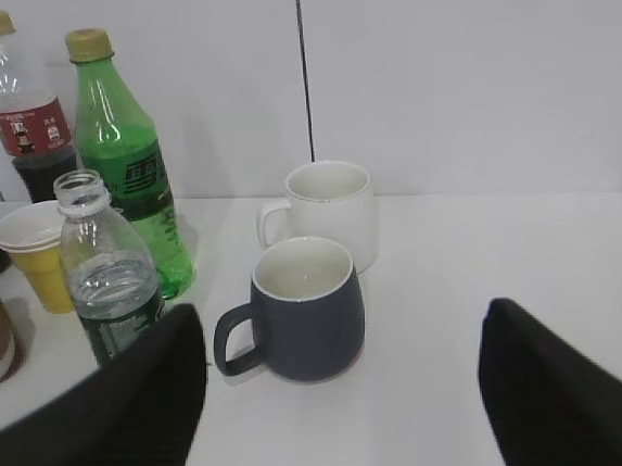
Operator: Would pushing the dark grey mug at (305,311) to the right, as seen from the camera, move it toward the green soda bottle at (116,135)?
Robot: No
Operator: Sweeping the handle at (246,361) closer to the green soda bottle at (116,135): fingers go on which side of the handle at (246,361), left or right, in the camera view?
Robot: Right
